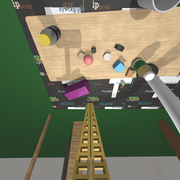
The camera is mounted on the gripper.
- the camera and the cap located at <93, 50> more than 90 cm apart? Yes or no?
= No
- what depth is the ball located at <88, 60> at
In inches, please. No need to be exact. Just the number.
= 14
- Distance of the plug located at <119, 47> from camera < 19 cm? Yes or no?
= No
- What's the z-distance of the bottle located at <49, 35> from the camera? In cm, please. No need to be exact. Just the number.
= 26
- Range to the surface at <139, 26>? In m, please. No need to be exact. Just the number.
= 0.33
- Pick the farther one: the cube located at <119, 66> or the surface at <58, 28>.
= cube located at <119, 66>
